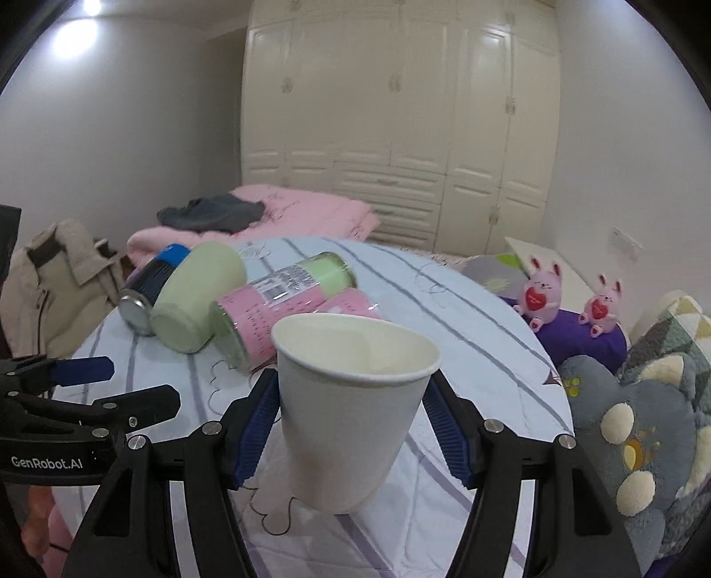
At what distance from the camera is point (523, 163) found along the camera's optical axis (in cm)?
143.3

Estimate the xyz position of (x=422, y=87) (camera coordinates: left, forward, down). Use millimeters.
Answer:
(-478, 1349, -1440)

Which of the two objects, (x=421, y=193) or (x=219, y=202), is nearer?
(x=219, y=202)

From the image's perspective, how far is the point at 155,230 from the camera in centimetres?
90.2

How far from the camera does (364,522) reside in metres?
0.124

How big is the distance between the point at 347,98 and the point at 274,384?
2.020 m

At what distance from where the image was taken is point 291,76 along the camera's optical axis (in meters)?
1.460

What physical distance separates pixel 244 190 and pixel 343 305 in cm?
151.9

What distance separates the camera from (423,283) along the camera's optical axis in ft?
1.194

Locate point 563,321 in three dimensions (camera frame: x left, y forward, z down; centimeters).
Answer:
(-53.5, 53.5, 4.1)

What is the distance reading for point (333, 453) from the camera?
9.2cm

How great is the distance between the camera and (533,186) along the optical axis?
1489 millimetres

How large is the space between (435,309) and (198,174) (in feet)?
10.452

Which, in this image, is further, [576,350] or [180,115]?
[180,115]

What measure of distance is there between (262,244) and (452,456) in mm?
437

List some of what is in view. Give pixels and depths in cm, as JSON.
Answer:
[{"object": "paper cup", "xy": [350, 413], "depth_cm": 8.3}]

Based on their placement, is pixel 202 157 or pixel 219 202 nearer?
pixel 219 202

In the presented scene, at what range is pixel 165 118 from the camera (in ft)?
5.499
